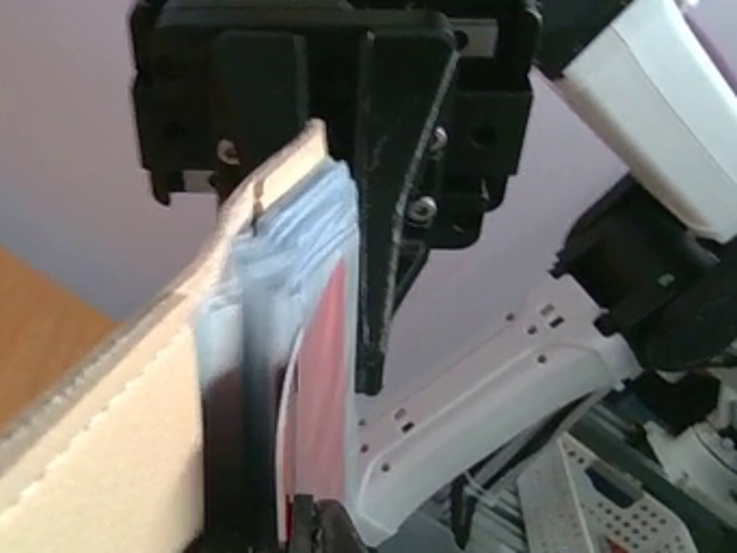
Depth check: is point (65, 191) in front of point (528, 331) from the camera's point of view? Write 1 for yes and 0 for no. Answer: 0
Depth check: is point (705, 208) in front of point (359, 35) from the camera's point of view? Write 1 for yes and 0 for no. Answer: 0
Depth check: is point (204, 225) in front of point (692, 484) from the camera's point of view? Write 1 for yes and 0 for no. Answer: 1
